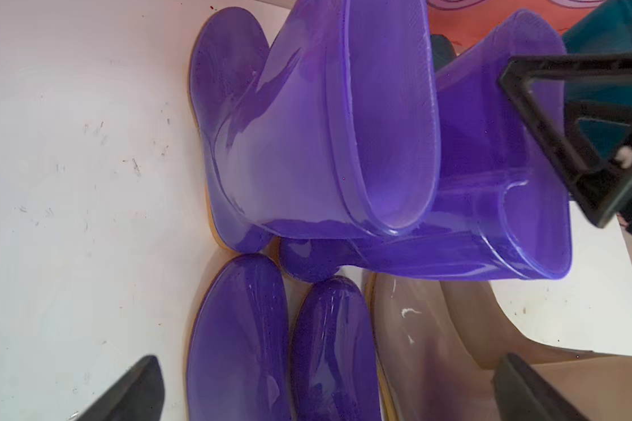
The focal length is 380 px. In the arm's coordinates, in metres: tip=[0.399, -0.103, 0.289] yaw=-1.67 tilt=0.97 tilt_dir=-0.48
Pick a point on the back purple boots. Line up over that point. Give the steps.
Back purple boots: at (347, 94)
Going straight down, the gripper lands at: (171, 351)
Offset right in the image ≈ 0.014 m
Offset up in the image ≈ 0.087 m
Image right, in the arm's axes = (cos(yaw), sin(yaw)) = (cos(-1.67), sin(-1.67)) = (-0.099, -0.995)
Image up, in the arm's axes = (-sin(yaw), cos(yaw)) = (0.995, -0.099)
Move = offset right × image right + offset up × image up = 0.014 × (-0.099, -0.995) + 0.087 × (0.995, -0.099) = (0.085, -0.023) m
New position = tip + move = (0.399, -0.103) + (0.085, -0.023) = (0.484, -0.126) m
Distance to move = √(0.085² + (-0.023)²) = 0.088 m
Lined up to begin with (within 0.02 m)? 0.088 ≥ 0.02, so no
